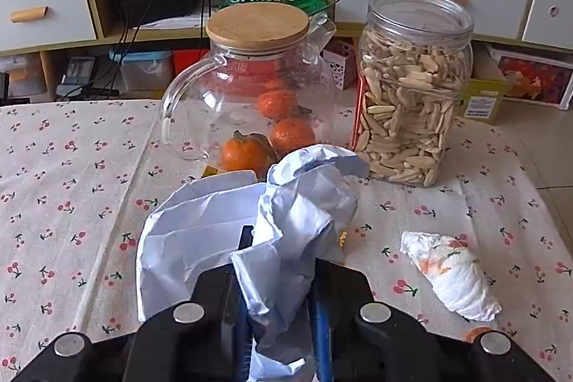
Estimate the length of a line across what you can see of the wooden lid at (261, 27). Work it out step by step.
True size ≈ 8.1 cm
Edge pixels: (206, 27), (308, 27)
Apparent size = 308 − 206 = 102 px
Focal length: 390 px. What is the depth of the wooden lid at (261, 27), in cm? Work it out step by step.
Depth = focal length × true size ÷ apparent size = 390 × 8.1 ÷ 102 = 31.0 cm
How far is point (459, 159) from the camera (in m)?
0.362
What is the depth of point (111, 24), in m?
0.858
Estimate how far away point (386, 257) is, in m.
0.285
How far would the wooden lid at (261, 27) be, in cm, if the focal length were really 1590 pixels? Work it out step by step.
Depth = focal length × true size ÷ apparent size = 1590 × 8.1 ÷ 102 = 126.3 cm
